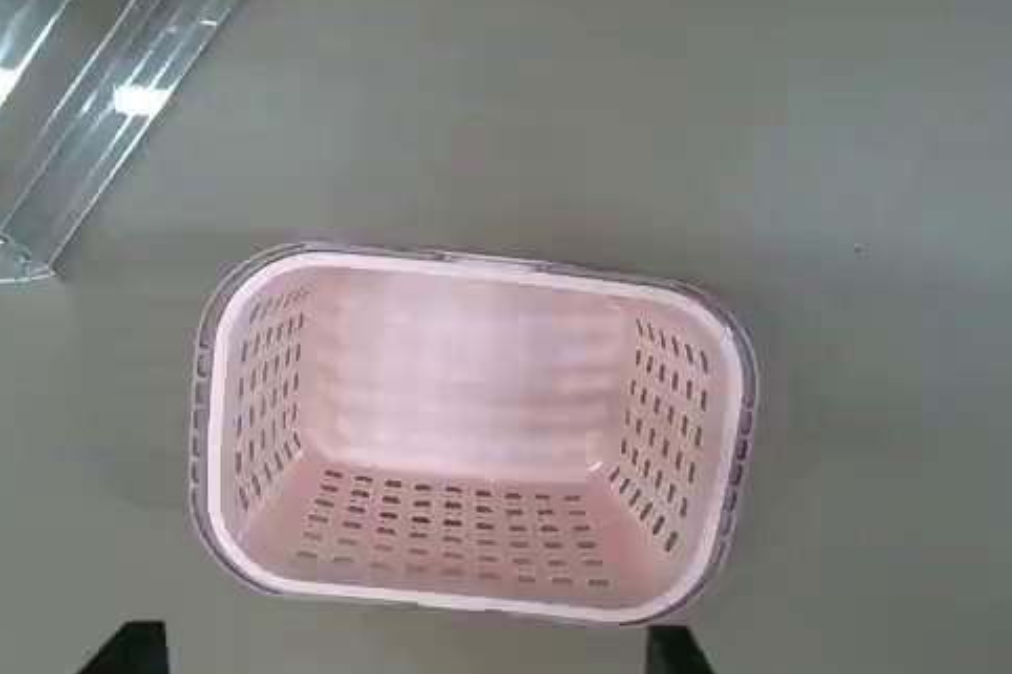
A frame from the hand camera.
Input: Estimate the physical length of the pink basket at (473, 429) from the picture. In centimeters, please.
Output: 30.1
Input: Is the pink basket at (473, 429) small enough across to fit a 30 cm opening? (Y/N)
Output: Y
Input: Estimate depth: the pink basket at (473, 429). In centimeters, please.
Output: 61.3
